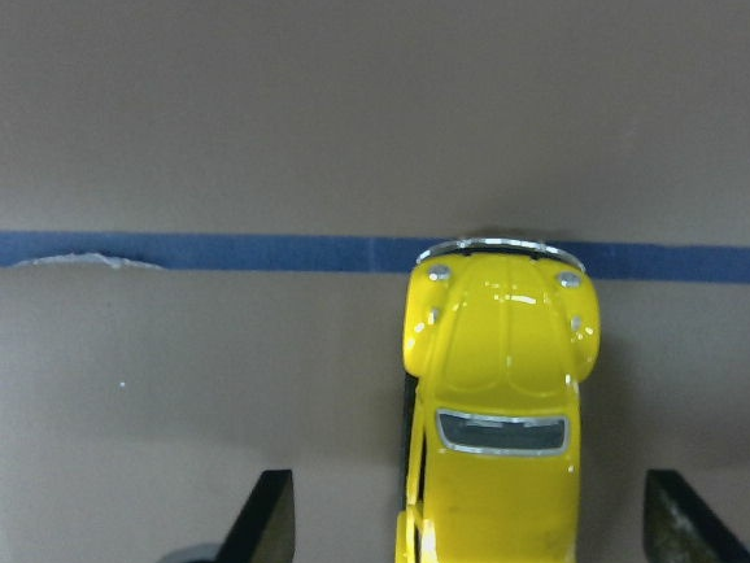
* **Up/down (gripper camera) from the gripper's centerline to the yellow beetle car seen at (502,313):** up
* **the yellow beetle car side-to-side offset from the jaws:** right 0.3 inches
